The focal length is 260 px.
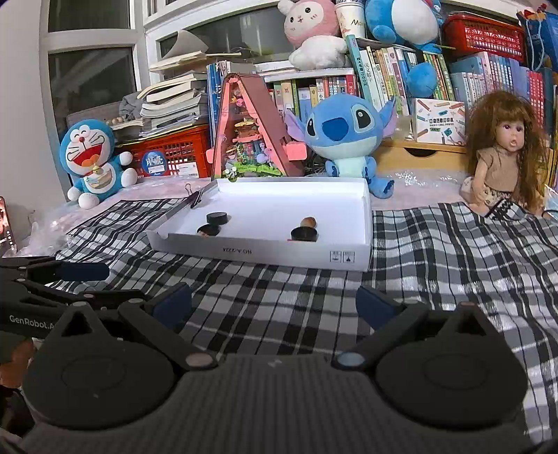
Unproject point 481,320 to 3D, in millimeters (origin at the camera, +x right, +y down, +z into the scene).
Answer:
(67, 32, 60)

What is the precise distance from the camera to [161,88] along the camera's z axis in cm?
55.5

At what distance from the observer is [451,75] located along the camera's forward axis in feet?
1.39

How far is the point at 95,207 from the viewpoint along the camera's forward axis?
1.894 feet

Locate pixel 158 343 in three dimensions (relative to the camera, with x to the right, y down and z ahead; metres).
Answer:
(-0.032, 0.033, 0.060)

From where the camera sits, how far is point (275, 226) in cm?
37.7

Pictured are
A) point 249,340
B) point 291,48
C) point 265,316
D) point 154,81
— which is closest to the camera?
point 249,340

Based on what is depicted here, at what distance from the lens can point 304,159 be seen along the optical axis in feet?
1.63

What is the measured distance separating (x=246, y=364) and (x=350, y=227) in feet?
1.04

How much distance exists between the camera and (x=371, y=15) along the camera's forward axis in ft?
1.39

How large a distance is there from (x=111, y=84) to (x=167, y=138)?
394mm

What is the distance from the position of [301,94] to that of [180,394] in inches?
24.37

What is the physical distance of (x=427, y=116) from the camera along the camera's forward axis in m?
0.44

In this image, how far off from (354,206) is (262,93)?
287 mm

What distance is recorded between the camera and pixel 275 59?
752 mm

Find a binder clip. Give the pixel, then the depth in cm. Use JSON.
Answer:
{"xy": [193, 197], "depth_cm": 45.3}

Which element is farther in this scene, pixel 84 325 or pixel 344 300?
pixel 344 300

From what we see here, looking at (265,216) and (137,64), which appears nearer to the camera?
(265,216)
